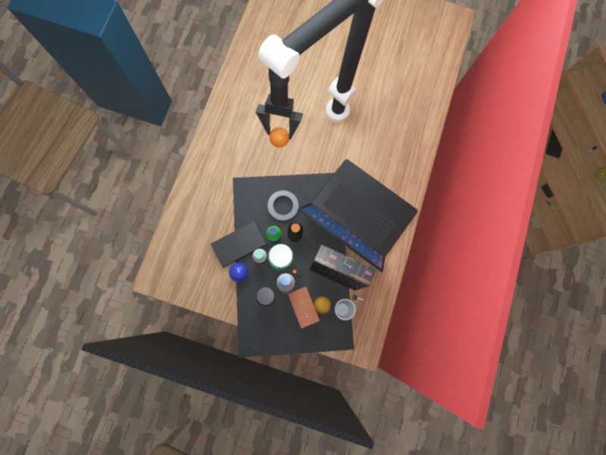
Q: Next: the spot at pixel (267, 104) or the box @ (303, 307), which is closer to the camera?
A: spot at pixel (267, 104)
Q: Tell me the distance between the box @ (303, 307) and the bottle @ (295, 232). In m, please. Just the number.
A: 0.26
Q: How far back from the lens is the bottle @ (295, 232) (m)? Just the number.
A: 1.45
